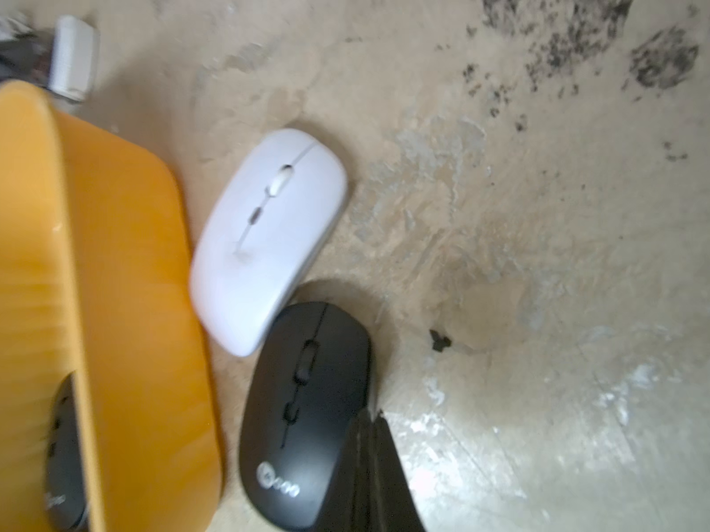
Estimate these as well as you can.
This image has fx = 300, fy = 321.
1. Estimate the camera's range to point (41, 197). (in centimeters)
That's 21.4 cm.
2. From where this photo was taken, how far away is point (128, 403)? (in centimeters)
12.9 cm, roughly.
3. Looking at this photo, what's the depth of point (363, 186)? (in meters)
Roughly 0.144 m.
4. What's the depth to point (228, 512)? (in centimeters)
Depth: 17.3 cm.
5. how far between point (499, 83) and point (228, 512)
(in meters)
I'd say 0.247 m.
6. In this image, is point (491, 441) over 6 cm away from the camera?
Yes.
